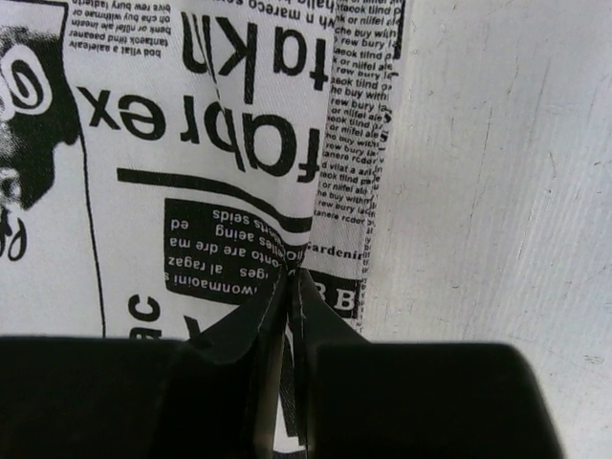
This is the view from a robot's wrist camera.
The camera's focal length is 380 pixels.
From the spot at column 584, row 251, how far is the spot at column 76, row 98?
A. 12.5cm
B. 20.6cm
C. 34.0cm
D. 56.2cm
B
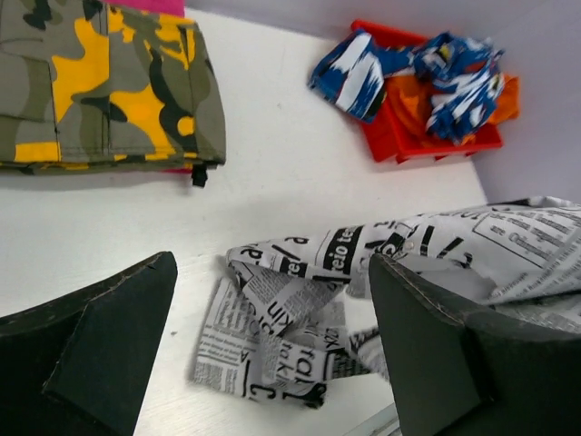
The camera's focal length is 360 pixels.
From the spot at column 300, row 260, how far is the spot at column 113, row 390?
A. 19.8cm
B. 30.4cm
B
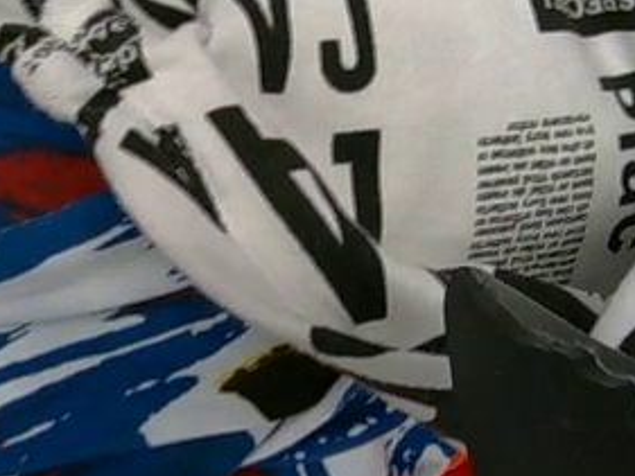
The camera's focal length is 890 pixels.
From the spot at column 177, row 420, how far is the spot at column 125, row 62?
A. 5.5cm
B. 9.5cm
B
